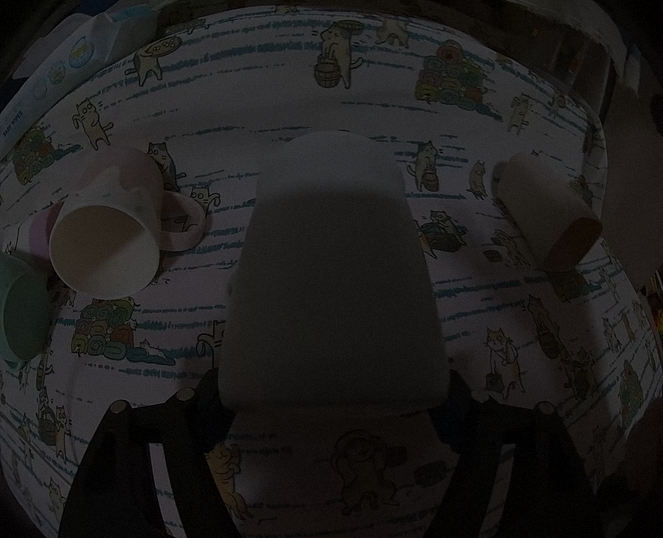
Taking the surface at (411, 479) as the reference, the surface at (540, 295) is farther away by 6.3 cm.
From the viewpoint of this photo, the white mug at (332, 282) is 8.3 cm away.
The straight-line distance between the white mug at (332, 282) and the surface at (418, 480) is 10.3 cm.
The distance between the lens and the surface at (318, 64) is 13.0 cm.
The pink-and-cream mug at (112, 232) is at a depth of 14.6 cm.
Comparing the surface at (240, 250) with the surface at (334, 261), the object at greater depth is the surface at (240, 250).
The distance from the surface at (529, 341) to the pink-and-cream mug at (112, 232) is 31.7 cm.
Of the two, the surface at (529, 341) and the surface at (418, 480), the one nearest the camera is the surface at (418, 480).
